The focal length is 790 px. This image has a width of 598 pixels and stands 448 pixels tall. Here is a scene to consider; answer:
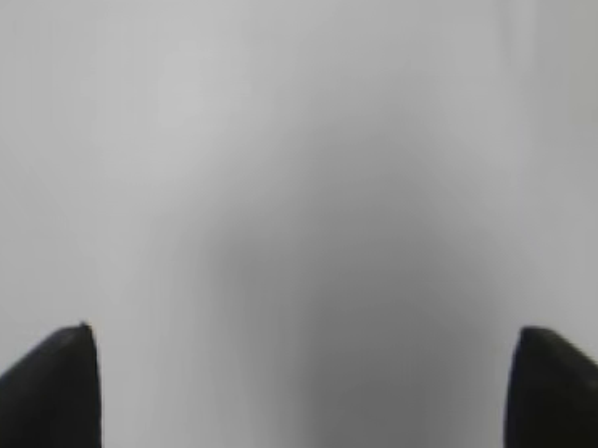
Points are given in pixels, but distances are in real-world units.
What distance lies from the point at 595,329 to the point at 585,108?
9.7 cm

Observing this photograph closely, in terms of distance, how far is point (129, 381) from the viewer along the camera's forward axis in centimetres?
34.2

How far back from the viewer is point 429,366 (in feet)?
1.159

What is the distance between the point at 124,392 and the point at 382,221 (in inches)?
5.20

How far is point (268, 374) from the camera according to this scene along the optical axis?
34.7 cm

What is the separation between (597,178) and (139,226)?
0.200m

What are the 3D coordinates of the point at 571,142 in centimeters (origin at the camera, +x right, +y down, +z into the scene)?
(11.9, -3.6, 34.8)

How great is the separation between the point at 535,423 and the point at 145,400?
25.8cm

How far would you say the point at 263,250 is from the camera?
34.1 centimetres

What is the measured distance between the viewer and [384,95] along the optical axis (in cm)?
33.8

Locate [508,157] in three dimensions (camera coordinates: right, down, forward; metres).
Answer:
(0.091, -0.029, 0.346)

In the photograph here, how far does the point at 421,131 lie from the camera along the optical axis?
0.341m

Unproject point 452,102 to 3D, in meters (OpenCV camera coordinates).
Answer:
(0.066, -0.053, 0.341)

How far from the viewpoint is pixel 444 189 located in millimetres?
345

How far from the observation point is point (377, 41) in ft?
1.100

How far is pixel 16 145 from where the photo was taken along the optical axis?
32.8 centimetres

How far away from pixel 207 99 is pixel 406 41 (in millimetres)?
89
